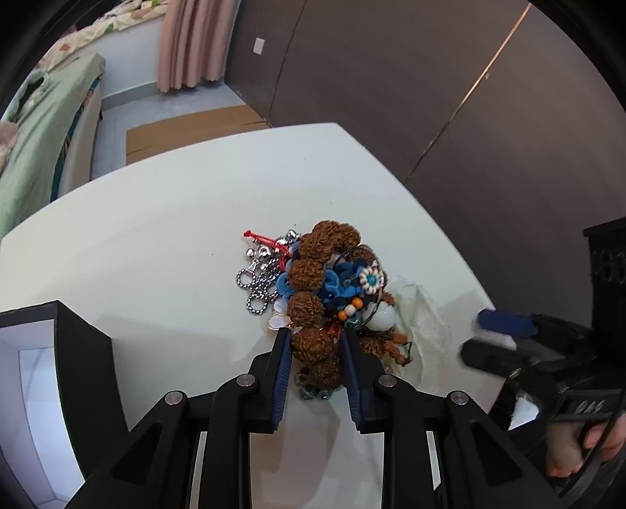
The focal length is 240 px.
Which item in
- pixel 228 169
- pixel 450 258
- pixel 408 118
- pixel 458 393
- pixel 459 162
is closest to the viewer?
pixel 458 393

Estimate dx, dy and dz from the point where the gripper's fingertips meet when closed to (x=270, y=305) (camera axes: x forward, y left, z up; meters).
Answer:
(0.016, 0.027, 0.014)

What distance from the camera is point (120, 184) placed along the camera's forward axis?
148 mm

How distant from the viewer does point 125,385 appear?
0.094 metres

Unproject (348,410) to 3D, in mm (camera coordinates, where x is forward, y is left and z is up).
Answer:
(128, -20, -83)

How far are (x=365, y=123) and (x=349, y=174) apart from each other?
52.9 centimetres

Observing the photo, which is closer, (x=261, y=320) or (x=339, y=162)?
(x=261, y=320)

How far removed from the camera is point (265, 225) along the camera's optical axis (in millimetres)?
174

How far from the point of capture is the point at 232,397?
0.067 meters

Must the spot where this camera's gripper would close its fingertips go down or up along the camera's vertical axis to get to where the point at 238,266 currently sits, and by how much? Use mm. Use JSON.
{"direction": "up", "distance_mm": 38}

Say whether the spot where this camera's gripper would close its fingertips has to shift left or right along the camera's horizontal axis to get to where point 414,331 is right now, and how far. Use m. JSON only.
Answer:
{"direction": "right", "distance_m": 0.073}

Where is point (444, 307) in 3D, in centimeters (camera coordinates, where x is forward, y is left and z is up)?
(18.7, -11.3, -3.1)

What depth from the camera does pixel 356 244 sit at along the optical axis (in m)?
0.139

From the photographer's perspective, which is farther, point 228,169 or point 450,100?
point 450,100

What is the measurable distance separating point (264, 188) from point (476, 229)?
1.759 ft

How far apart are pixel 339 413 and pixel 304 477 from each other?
4.6cm

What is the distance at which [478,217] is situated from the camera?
1.562 feet

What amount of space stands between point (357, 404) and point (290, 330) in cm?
5.5

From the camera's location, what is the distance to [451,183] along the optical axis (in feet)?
1.640

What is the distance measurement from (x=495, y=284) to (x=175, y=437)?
67.2 centimetres

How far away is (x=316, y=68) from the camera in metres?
0.634

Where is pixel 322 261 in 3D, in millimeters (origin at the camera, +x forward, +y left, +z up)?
(128, -4, 5)

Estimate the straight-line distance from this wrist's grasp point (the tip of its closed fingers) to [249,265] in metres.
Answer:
0.063

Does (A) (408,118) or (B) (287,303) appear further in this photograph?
(A) (408,118)

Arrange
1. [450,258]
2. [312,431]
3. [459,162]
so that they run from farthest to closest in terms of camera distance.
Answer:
[459,162] → [450,258] → [312,431]

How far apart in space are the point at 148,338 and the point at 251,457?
0.089 meters

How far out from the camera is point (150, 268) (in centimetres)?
13.1
